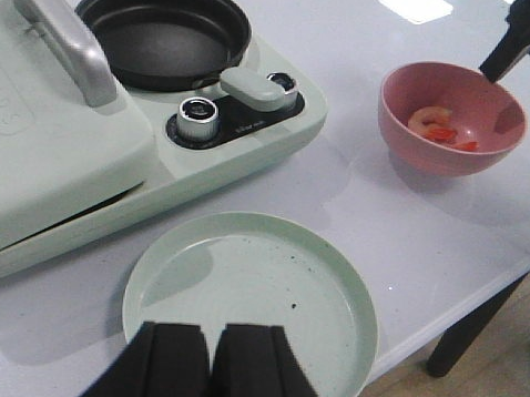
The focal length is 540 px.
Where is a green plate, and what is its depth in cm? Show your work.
Location: (224, 268)
Edge pixels: (142, 256), (377, 341)
Span in the image = √((377 − 142)² + (341 − 256)²) = 250 px
Actual span ≈ 18.4 cm
Depth = focal length × actual span / span in the image = 540 × 18.4 / 250 = 39.7 cm
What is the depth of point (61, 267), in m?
0.427
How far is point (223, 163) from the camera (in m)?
0.434
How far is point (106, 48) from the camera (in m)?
0.519
